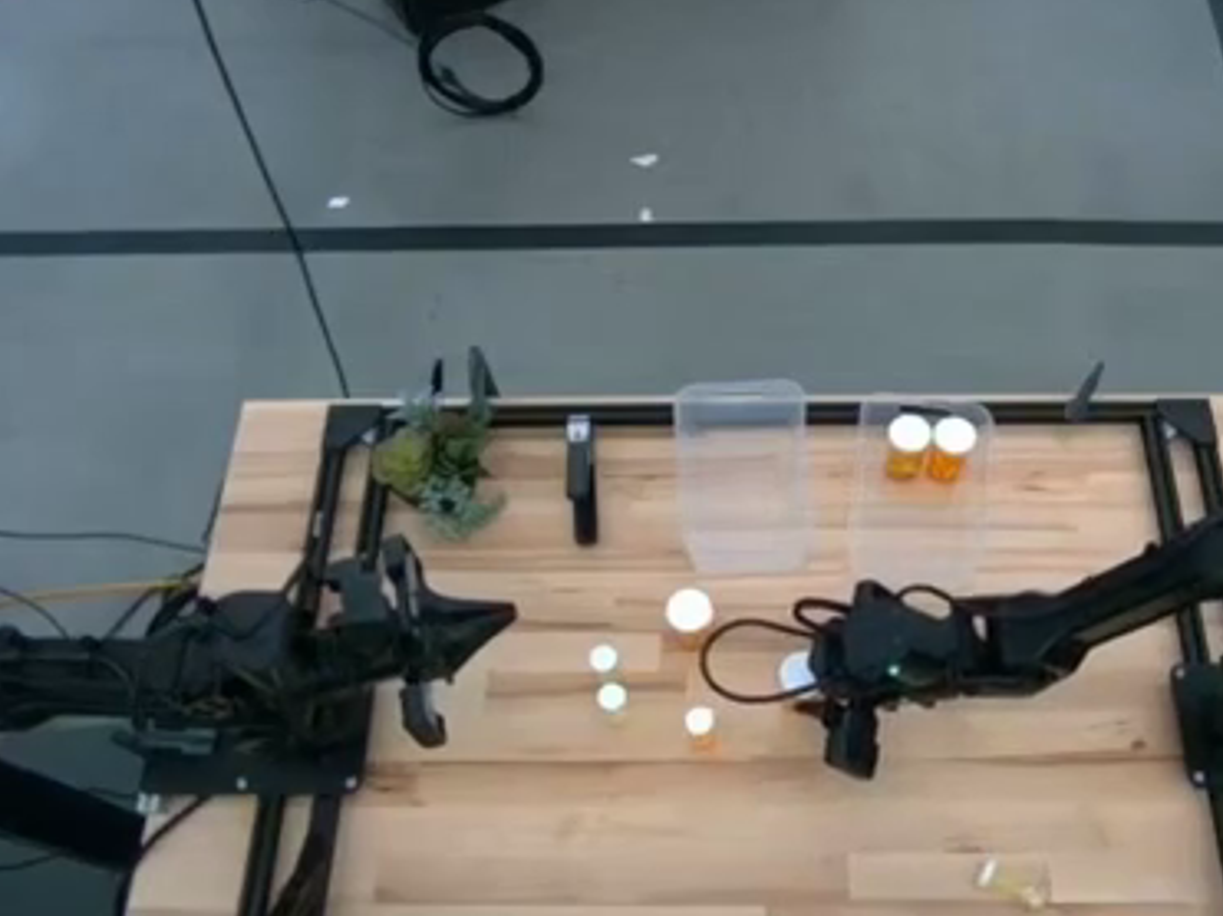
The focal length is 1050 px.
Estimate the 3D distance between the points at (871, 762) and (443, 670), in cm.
37.9
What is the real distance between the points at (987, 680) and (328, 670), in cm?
52.5
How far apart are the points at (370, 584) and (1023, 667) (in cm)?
51.2
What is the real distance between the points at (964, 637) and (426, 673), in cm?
43.6
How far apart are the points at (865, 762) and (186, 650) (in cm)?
57.2
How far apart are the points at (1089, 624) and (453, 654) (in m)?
0.509
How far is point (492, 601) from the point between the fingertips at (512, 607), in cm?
1.7
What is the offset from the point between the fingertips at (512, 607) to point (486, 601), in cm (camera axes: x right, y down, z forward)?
-2.1, -0.6, -0.5
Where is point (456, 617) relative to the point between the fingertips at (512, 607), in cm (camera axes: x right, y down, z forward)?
-4.8, 0.8, 0.3
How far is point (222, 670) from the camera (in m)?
0.810
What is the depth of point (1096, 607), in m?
0.779
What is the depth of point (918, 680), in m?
0.864
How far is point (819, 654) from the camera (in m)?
0.914
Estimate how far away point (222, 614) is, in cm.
77.3
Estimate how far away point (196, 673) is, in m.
0.830
